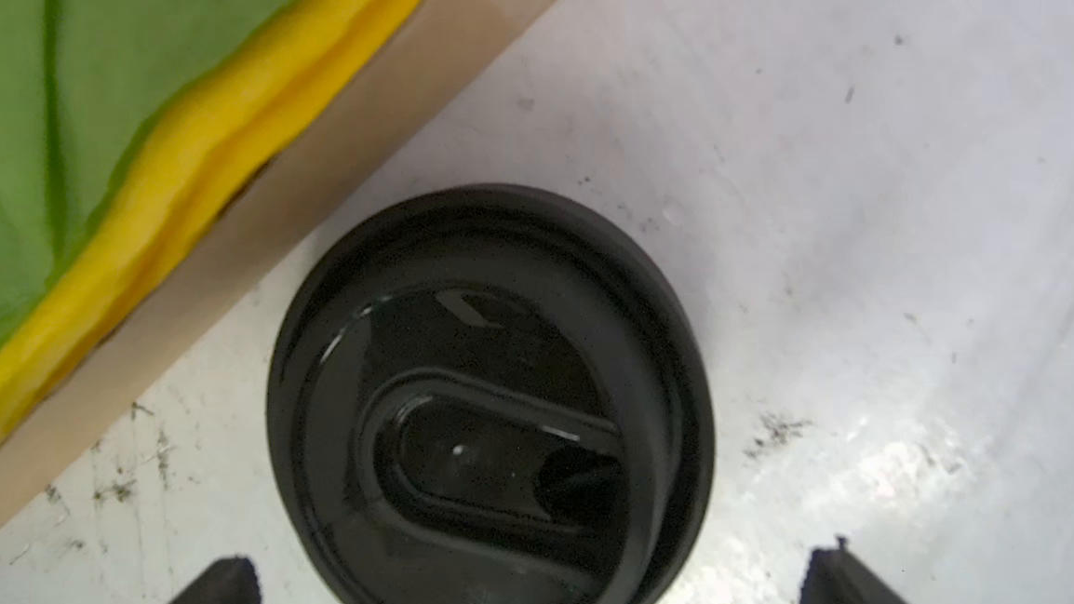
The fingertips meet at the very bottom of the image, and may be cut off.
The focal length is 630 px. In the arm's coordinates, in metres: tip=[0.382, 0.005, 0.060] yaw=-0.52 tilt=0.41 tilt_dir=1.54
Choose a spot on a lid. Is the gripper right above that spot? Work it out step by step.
Lid: at (491, 422)
Going straight down, the gripper lands at: (537, 520)
Gap right in the image ≈ -0.009 m
Gap up in the image ≈ 0.016 m
Image right, in the arm's axes = (cos(yaw), sin(yaw)) = (cos(-0.52), sin(-0.52)) = (0.868, -0.497)
Image up, in the arm's axes = (-sin(yaw), cos(yaw)) = (0.497, 0.868)
Move = gap right · image right + gap up · image up = -0.009 · (0.868, -0.497) + 0.016 · (0.497, 0.868) = (0.000, 0.018) m
New position = tip + move = (0.382, 0.005) + (0.000, 0.018) = (0.382, 0.023) m
Length of the move = √(0.000² + 0.018²) = 0.018 m
Lined up (within 0.02 m)? 0.018 < 0.02, so yes
